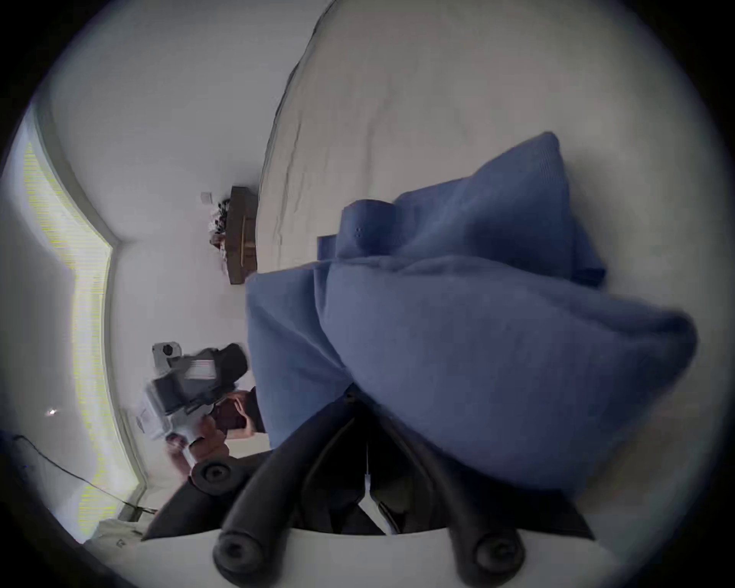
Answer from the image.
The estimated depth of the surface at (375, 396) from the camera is 93 millimeters.
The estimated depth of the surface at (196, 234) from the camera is 1874 millimeters.
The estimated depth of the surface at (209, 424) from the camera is 202 millimeters.
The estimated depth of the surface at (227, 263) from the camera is 1570 millimeters.
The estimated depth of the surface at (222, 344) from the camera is 1950 millimeters.
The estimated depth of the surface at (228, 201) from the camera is 1598 millimeters.
